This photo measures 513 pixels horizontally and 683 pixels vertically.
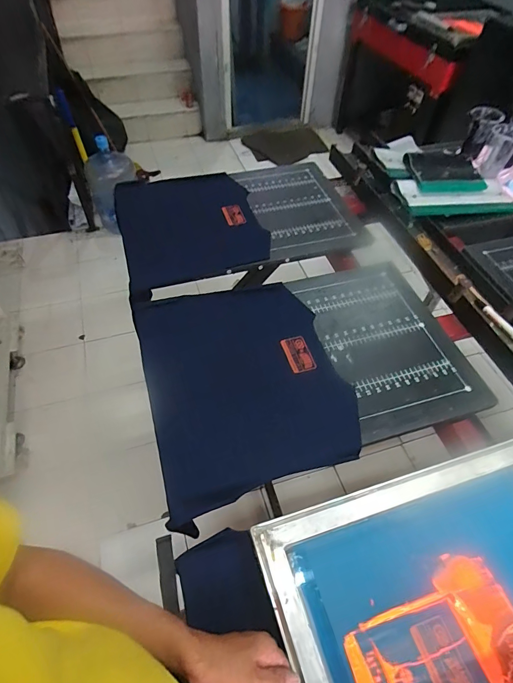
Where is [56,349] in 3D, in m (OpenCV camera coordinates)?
(-0.894, 0.037, 1.623)

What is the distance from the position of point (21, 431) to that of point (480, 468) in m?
1.53

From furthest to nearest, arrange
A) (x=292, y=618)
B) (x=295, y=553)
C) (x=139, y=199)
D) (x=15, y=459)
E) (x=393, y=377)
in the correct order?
(x=15, y=459), (x=139, y=199), (x=393, y=377), (x=295, y=553), (x=292, y=618)

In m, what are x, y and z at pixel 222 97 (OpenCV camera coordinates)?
(-0.222, -1.573, 2.484)

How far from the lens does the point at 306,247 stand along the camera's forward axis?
90.3cm

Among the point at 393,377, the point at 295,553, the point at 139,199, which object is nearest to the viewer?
the point at 295,553

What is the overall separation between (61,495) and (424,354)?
135.0 centimetres

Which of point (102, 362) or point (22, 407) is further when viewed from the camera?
point (102, 362)

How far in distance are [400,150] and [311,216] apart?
0.36 m

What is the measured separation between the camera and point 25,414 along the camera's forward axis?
1.44 metres

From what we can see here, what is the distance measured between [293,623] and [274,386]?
366 mm

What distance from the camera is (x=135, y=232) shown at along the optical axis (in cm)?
95.6

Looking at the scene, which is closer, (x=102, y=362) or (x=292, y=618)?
(x=292, y=618)

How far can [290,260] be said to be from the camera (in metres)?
0.87

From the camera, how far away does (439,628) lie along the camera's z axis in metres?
0.44

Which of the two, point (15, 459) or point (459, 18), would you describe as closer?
point (15, 459)

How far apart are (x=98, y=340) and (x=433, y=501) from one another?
1.52 metres

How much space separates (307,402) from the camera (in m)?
0.66

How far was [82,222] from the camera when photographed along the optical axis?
6.870 ft

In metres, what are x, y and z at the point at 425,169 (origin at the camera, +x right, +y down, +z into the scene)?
(0.431, -0.437, 0.978)

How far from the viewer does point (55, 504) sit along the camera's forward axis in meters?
1.32

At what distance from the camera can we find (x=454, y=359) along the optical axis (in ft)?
2.33

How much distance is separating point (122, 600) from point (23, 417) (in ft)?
4.33
